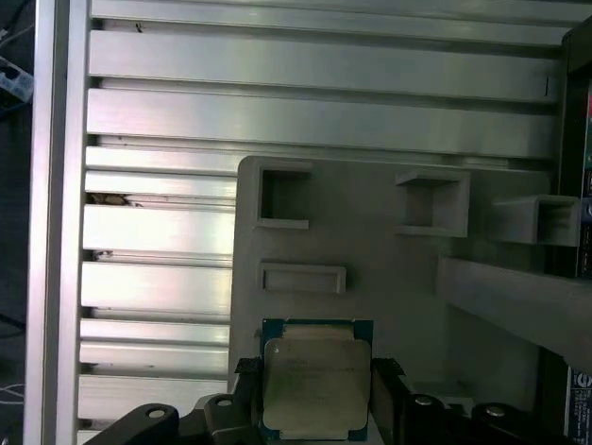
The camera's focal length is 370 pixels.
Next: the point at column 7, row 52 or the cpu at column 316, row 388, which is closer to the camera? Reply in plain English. Going with the cpu at column 316, row 388.
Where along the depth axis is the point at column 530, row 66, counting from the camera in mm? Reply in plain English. I'd estimate 263 millimetres.
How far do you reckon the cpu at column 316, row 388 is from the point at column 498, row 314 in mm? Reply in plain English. Just about 105 millimetres.
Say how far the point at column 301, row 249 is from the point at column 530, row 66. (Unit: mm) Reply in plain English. They're about 207 millimetres apart.
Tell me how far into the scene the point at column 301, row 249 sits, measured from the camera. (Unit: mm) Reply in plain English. Somewhere near 253 millimetres.
